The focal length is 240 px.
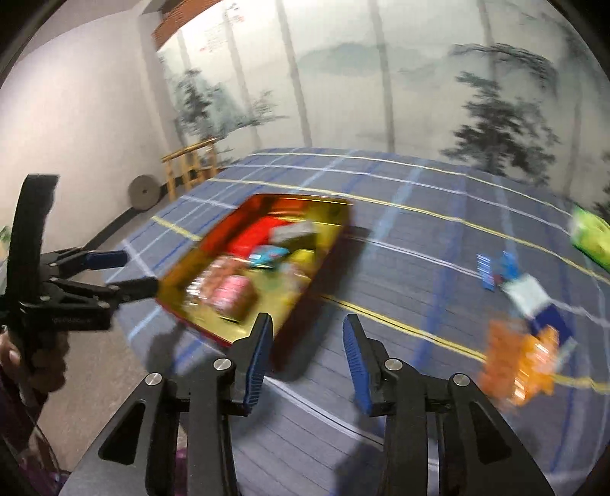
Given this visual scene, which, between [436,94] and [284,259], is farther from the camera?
[436,94]

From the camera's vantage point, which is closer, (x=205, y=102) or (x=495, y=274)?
(x=495, y=274)

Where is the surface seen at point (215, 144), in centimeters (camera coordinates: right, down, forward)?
(-78.1, -98.1, 175.2)

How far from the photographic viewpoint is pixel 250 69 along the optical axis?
1107mm

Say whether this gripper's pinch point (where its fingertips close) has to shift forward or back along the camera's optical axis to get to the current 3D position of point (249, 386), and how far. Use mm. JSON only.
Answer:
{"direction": "back", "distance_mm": 60}

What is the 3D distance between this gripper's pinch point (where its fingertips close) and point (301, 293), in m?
0.070

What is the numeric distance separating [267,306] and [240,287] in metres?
0.037

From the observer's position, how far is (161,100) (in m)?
2.123

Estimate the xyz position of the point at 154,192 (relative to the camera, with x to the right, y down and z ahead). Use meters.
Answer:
(-2.017, -0.882, 2.561)

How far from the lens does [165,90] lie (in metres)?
2.085

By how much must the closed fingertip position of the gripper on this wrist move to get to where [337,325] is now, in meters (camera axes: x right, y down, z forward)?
(0.031, 0.030, 0.098)

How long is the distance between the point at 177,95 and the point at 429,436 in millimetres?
2467

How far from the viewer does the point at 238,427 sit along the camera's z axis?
16.0 centimetres

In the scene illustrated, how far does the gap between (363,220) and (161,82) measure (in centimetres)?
341.9

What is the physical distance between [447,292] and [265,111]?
1516 millimetres

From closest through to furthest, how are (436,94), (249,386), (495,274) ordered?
(249,386) → (495,274) → (436,94)

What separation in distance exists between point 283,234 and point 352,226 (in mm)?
107

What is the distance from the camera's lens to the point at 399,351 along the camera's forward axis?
19.2cm

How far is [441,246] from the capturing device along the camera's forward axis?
0.282m

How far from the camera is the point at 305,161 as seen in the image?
61.8 centimetres

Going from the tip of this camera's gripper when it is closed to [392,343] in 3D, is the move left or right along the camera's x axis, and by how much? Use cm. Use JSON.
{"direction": "right", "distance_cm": 8.0}

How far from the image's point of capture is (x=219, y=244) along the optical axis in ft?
1.085

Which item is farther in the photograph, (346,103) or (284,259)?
(346,103)

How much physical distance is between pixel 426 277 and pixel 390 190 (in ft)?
0.732

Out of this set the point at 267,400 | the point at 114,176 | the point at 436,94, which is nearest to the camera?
the point at 267,400

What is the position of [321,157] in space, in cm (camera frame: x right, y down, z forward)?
(4.4, -28.9, 62.5)

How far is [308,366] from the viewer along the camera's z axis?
19.8cm
